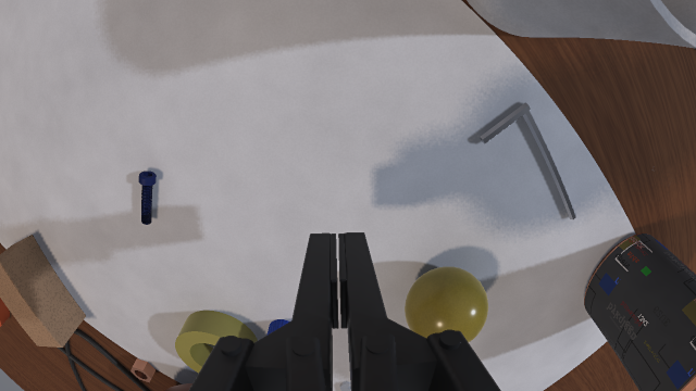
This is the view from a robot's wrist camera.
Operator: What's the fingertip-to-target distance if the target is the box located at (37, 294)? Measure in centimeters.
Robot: 23.6 cm
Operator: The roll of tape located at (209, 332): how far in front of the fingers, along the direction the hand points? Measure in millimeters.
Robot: 33 mm
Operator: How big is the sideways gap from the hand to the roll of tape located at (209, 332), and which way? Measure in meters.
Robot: 0.076 m left
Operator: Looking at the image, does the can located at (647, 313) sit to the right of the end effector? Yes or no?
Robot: Yes
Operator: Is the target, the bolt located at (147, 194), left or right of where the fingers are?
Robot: Left
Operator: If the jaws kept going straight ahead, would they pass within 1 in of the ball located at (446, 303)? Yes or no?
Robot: No
